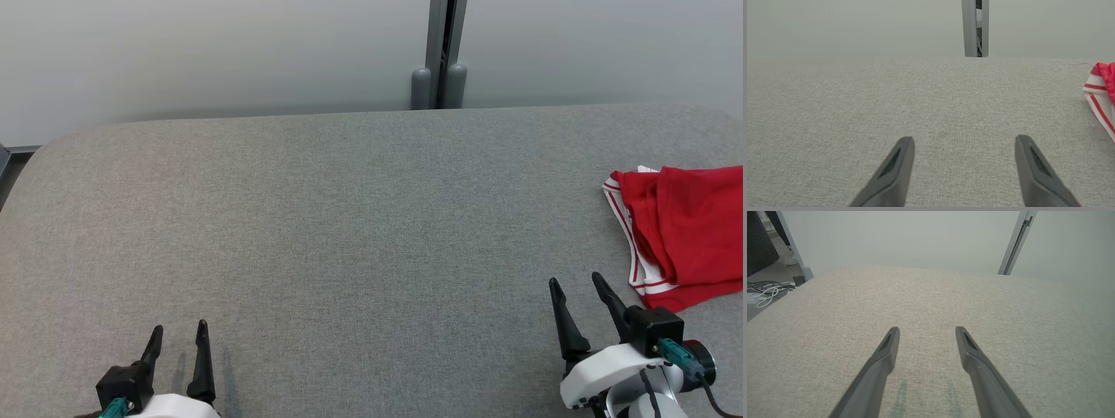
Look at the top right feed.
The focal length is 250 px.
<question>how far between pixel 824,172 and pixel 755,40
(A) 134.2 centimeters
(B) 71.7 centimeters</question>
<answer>(B)</answer>
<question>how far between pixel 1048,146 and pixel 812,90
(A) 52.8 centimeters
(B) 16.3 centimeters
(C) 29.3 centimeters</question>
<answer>(C)</answer>
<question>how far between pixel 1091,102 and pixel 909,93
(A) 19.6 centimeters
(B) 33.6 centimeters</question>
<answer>(A)</answer>
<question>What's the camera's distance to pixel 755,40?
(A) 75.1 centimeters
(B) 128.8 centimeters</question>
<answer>(A)</answer>
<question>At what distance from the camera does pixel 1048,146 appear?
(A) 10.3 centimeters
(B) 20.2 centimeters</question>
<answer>(B)</answer>
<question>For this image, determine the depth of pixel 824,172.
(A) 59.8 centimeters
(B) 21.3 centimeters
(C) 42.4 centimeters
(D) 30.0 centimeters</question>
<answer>(B)</answer>
